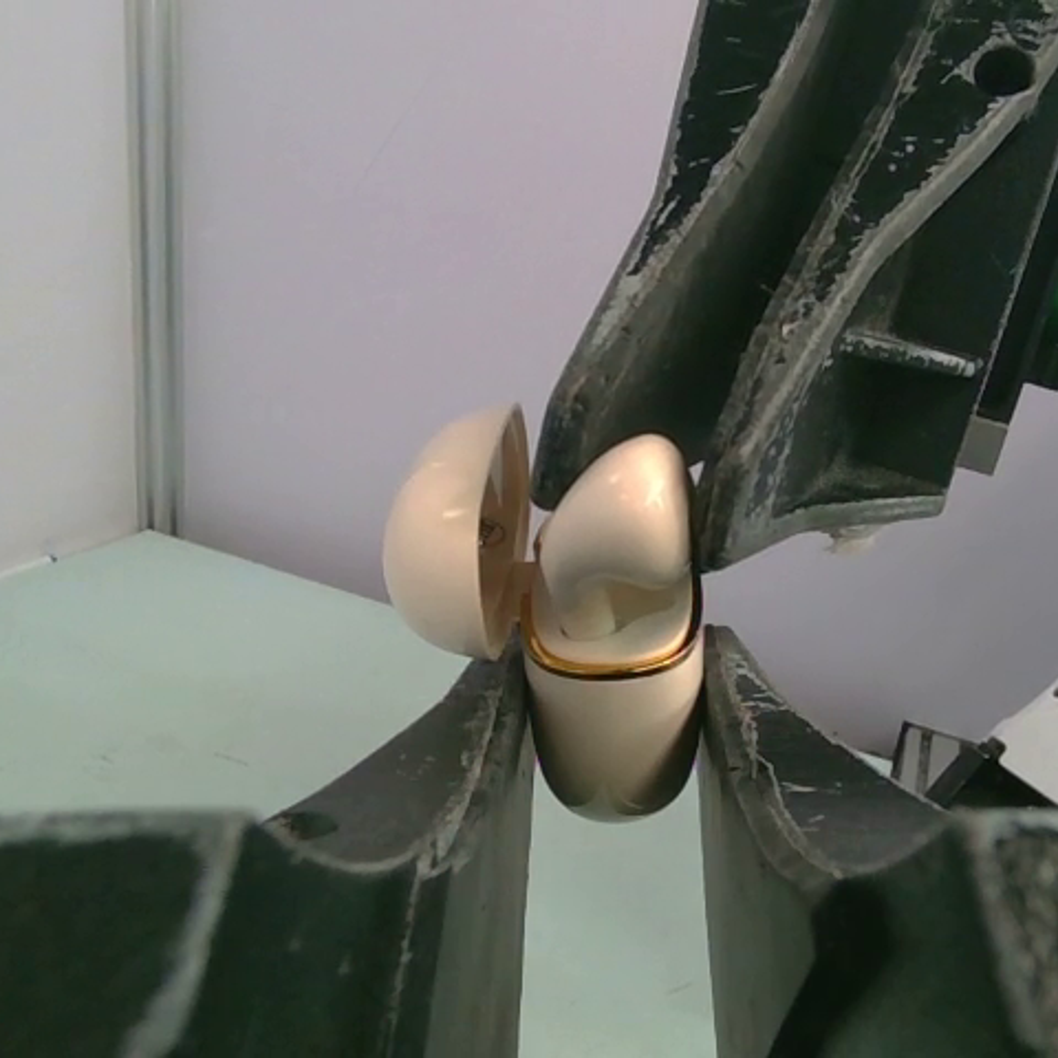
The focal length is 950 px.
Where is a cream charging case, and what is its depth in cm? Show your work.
Location: (611, 682)
Endpoints: (423, 452), (691, 762)
Span in the image = sqrt((691 - 423)^2 + (762 - 452)^2) = 410 px
True span: about 5.2 cm
Depth = focal length * true span / span in the image = 950 * 5.2 / 410 = 12.0 cm
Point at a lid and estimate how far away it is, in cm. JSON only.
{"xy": [457, 534], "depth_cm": 11.1}
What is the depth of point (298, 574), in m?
0.909
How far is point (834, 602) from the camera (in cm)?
75.8
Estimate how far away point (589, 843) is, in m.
0.570
